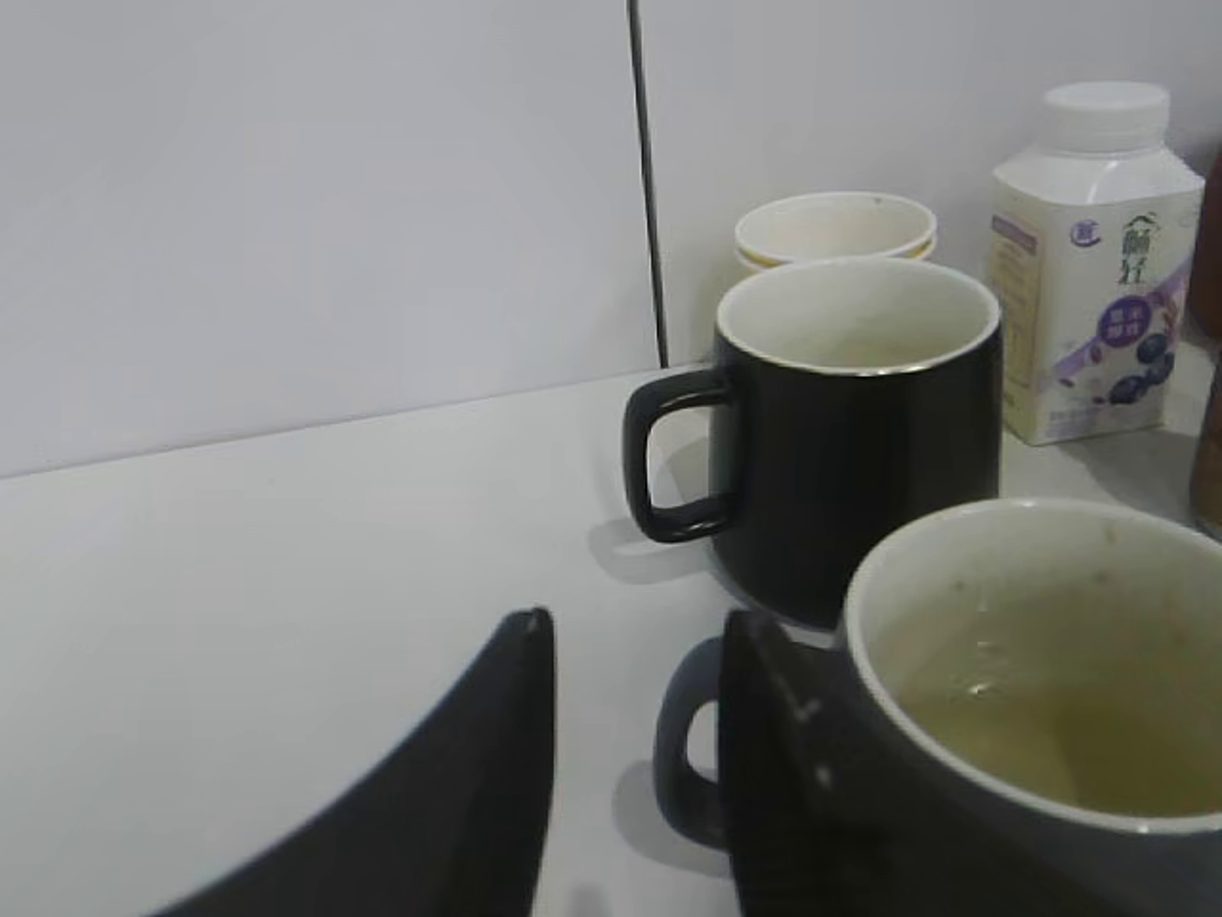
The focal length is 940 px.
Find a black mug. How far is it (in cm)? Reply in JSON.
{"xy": [850, 390], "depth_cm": 24.3}
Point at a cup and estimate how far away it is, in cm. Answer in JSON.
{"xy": [837, 224], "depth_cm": 36.5}
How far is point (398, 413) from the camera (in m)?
0.425
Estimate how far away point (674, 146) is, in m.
0.394
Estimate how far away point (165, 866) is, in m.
0.231
